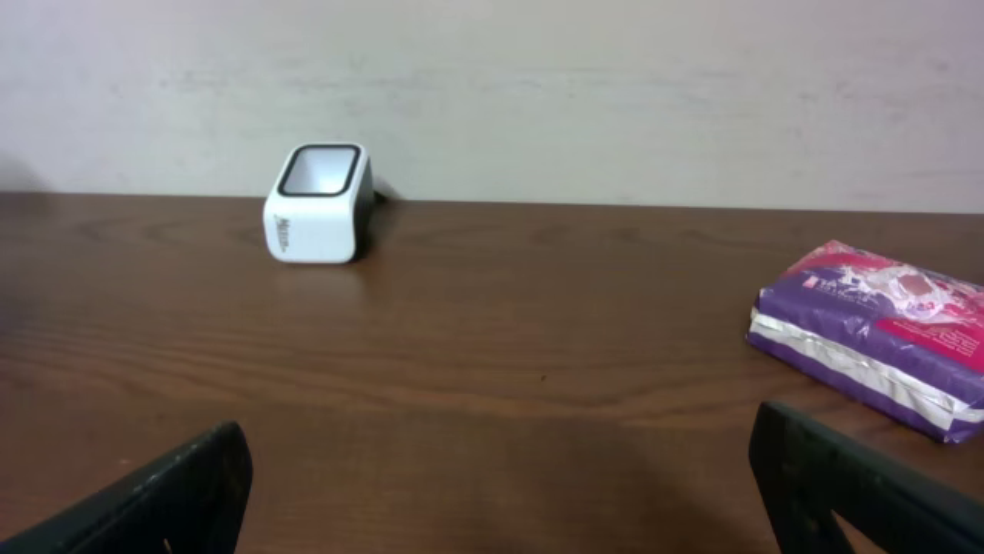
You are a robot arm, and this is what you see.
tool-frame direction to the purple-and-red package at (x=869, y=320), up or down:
down
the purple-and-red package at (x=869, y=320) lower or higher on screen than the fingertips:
higher
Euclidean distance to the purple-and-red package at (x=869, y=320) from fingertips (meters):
0.33
